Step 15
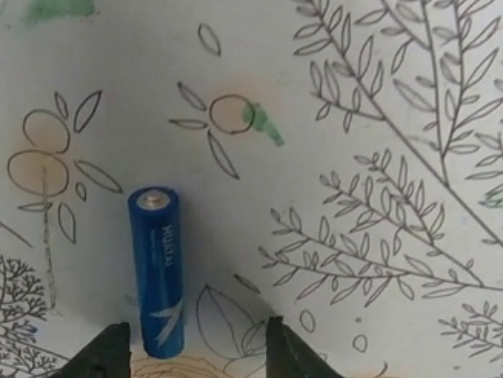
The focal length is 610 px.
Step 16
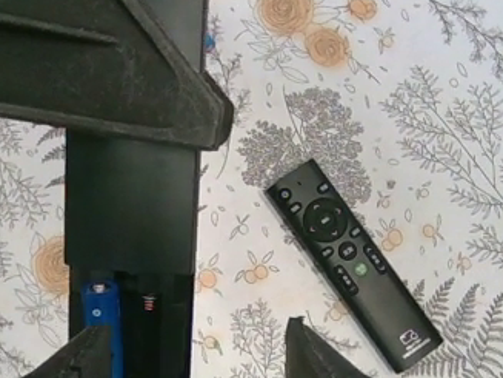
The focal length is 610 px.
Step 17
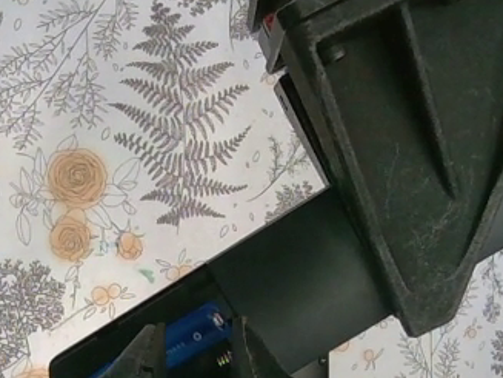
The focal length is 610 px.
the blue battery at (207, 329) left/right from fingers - right: 0.2 cm
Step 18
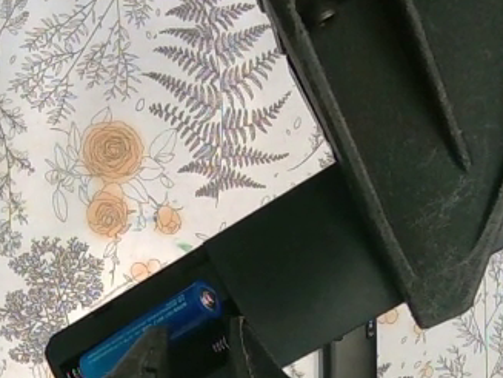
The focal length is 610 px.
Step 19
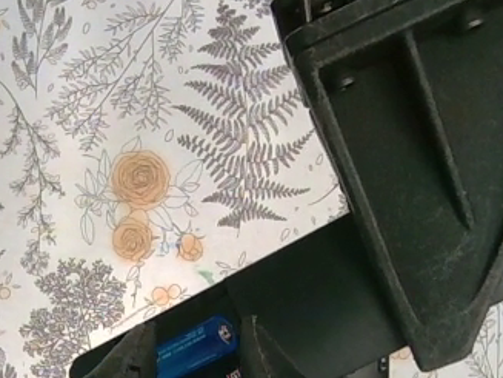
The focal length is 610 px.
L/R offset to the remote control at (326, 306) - right: 3.3 cm
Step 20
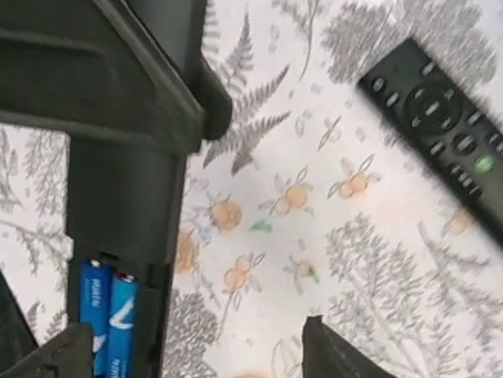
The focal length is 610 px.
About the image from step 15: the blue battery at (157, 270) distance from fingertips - 2.7 cm
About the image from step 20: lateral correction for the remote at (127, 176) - left: 2.2 cm
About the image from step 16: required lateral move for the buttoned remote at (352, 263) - right
